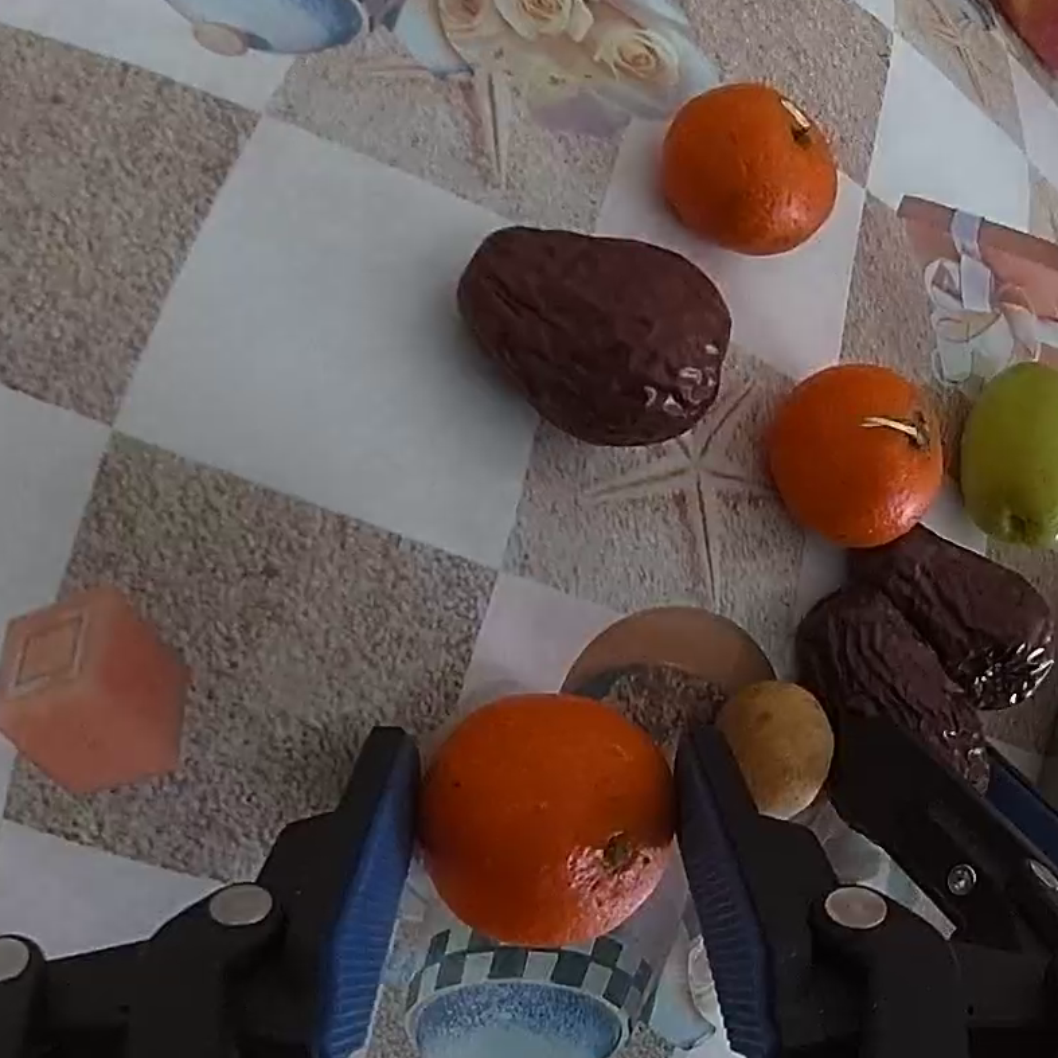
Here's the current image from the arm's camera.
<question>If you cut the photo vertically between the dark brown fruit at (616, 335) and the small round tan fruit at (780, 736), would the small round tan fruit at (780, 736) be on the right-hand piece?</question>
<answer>Yes</answer>
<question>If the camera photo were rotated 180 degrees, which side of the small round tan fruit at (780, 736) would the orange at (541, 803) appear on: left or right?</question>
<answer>Right</answer>
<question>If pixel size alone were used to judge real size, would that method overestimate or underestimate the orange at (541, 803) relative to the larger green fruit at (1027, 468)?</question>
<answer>Overestimate</answer>
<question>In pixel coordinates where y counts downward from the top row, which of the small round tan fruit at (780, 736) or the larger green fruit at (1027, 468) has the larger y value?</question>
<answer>The small round tan fruit</answer>
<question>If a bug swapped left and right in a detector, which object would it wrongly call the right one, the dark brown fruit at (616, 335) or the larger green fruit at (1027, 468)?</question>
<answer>The dark brown fruit</answer>
